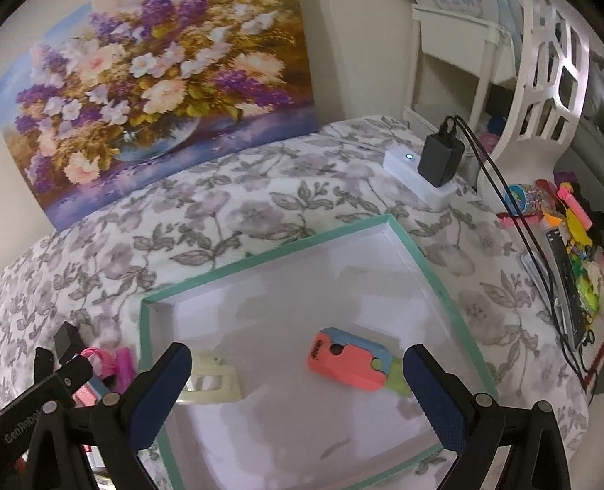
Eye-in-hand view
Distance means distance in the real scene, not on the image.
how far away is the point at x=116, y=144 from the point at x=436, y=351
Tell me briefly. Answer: Close to 0.544 meters.
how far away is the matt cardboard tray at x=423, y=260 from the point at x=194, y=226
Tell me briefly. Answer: Close to 0.284 meters.
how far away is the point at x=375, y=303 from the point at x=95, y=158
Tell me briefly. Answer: Close to 0.499 meters.
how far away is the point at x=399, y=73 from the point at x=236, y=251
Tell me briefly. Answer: Close to 0.536 meters.
